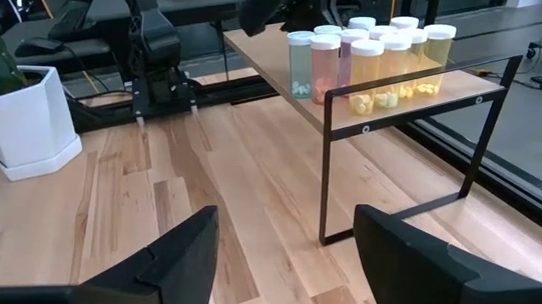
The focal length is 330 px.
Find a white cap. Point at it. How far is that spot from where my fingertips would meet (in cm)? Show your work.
Where the fingertips would meet: pixel (292, 216), depth ≈ 10.9 cm
White cap: pixel (440, 31), depth ≈ 28.4 cm
Ahead = object depth − fingertip depth = 28.4 − 10.9 = 17.5 cm
Right of the fingertips ≈ 14.7 cm
Down from the fingertips ≈ -13.3 cm
Distance = √(ahead² + right² + down²) = √(17.5² + 14.7² + (-13.3)²) = 26.4 cm
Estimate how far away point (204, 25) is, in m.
2.51
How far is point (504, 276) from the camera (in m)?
0.06
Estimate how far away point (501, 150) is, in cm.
186.8
